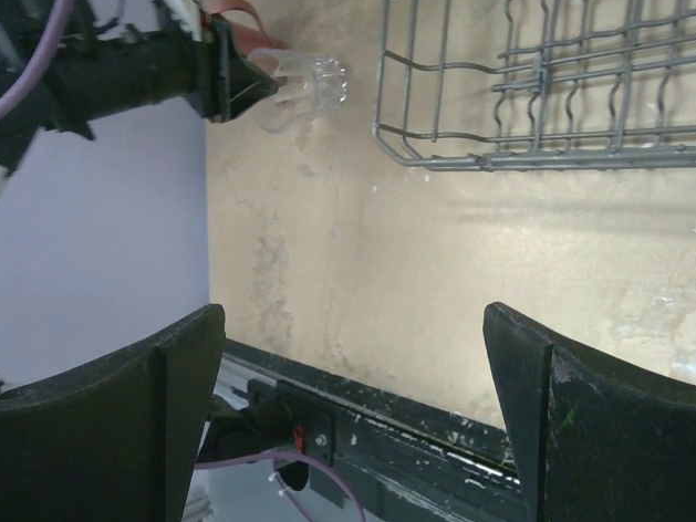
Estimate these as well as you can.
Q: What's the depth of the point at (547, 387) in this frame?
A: 99 mm
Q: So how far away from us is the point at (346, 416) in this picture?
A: 528 mm
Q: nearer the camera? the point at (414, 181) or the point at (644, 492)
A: the point at (644, 492)
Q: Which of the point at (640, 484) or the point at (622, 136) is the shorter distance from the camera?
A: the point at (640, 484)
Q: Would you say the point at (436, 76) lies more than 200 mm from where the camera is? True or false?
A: true
